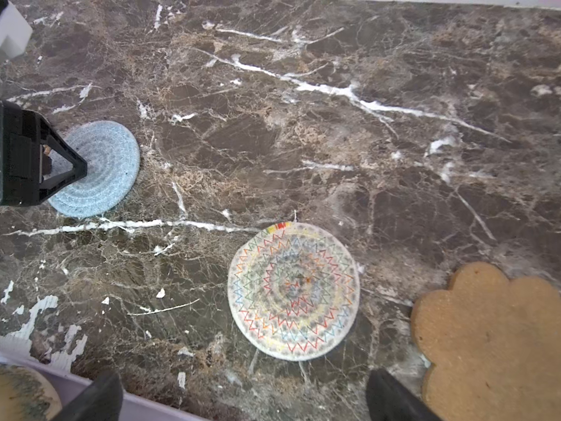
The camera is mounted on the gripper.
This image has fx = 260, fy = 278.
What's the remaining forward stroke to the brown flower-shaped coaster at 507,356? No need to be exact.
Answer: 7 cm
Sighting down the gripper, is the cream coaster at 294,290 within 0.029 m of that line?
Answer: No
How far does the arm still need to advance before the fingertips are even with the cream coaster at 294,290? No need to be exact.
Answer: 11 cm
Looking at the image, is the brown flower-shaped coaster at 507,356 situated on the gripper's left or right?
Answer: Right
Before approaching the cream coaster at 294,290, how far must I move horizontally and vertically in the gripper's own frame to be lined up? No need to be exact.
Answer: 5 cm right, then 5 cm down
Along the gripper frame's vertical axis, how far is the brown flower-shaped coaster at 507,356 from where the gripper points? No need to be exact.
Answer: 7 cm down
